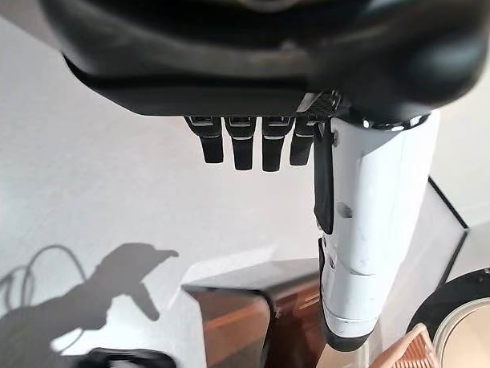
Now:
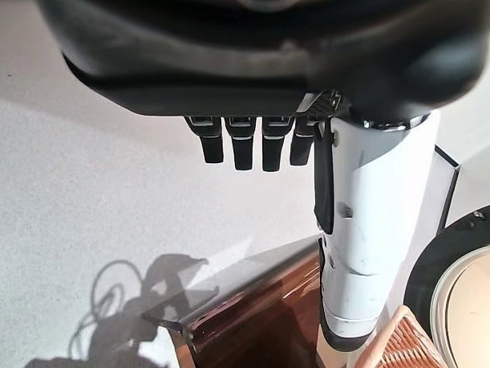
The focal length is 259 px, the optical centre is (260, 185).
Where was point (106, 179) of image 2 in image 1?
[169, 164]
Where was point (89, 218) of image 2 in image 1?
[152, 193]
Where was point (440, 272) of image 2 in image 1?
[446, 312]
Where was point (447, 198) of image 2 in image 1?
[452, 255]
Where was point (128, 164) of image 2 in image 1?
[188, 155]
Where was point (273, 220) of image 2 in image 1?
[296, 235]
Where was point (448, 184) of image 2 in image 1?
[456, 243]
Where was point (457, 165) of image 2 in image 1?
[467, 228]
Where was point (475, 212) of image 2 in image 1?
[486, 269]
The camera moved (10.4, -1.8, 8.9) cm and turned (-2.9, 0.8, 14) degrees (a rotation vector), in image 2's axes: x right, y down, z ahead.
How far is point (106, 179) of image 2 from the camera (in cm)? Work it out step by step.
Match in image 1: (169, 164)
Lens distortion: small
With the camera's turn undone = (169, 164) rotated by (2.9, -0.8, -14) degrees = (161, 174)
Disparity in x = 161 - 106 = 55 px
Pixels from centre = 161 - 260 = -99 px
Depth = (focal length * move right - pixels from centre * move ahead) / disparity = (259 * 10.4 - (-99) * 8.9) / 55 = (2693.6 - (-881.1)) / 55 = 3574.7 / 55 = 65.0 cm
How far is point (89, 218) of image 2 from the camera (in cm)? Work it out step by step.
Match in image 1: (152, 193)
Lens distortion: small
With the camera's turn undone = (152, 193) rotated by (2.9, -0.8, -14) degrees = (152, 206)
Disparity in x = 152 - 89 = 63 px
Pixels from centre = 152 - 260 = -108 px
Depth = (focal length * move right - pixels from centre * move ahead) / disparity = (259 * 10.4 - (-108) * 8.9) / 63 = (2693.6 - (-961.2)) / 63 = 3654.8 / 63 = 58.0 cm
